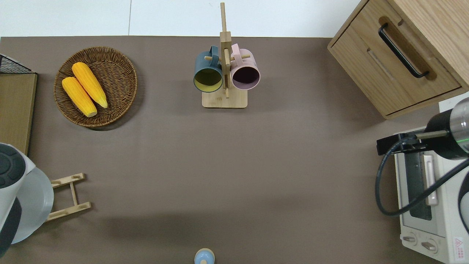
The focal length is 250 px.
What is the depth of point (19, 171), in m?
0.36
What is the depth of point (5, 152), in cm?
35.5
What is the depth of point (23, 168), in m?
0.36
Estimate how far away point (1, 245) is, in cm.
35.0
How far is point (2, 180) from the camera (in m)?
0.34
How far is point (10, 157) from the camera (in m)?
0.36
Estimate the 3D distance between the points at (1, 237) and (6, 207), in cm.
3.9
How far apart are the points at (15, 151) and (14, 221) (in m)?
0.10
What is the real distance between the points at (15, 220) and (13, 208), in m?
0.02
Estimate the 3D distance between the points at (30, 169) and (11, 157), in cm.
16.3
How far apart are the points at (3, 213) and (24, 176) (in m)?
0.05
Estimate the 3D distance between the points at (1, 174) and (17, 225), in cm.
8.8
